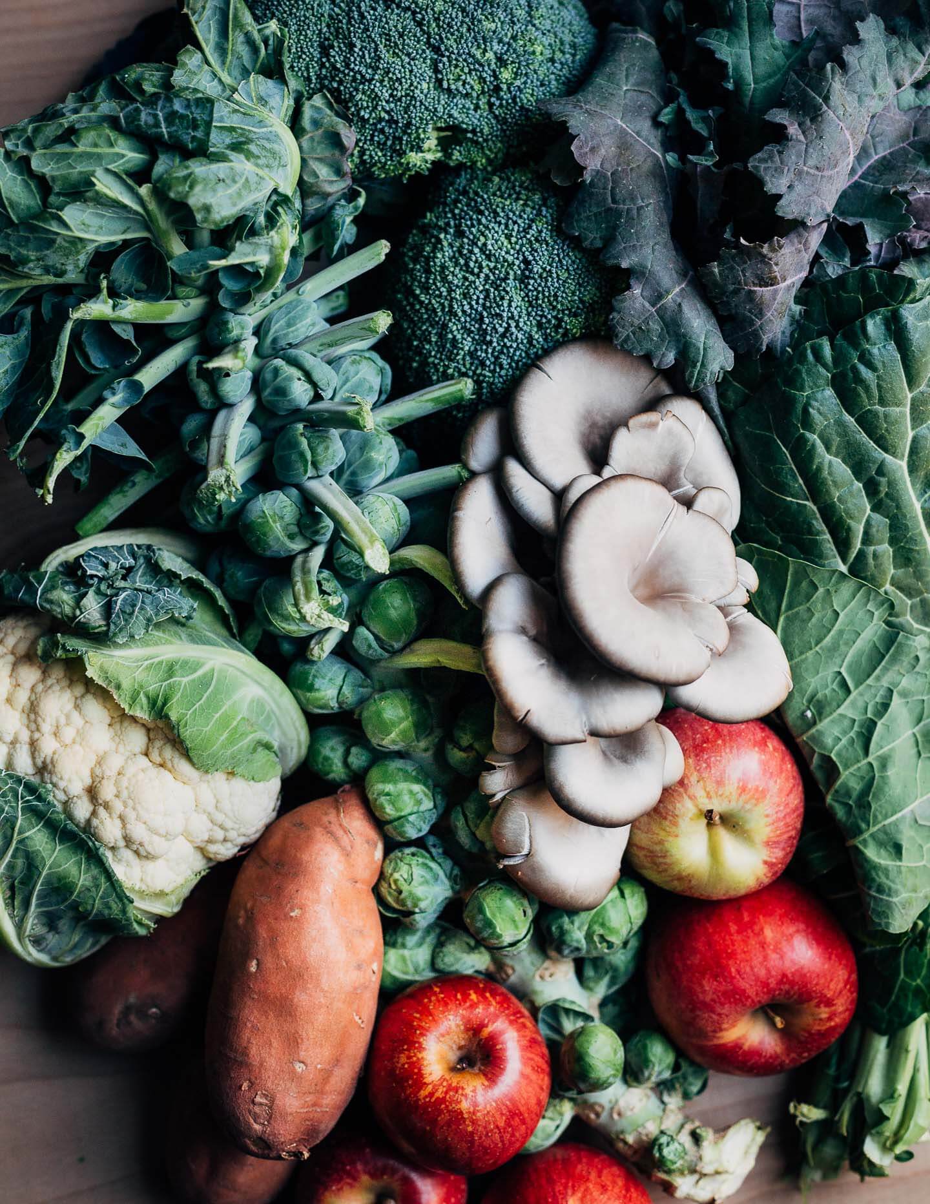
the broccoli floret at [491, 285] aperture needed (inches): 4.2
the red apple at [752, 979] aperture needed (inches): 3.3
the cluster of oyster mushrooms aperture needed (inches): 4.5
the mushroom cap at [645, 581] aperture needed (inches): 3.0
the sweet potato at [296, 979] aperture needed (inches): 2.4
real distance the red apple at [752, 979] to the mushroom cap at [645, 581] (inches): 6.7
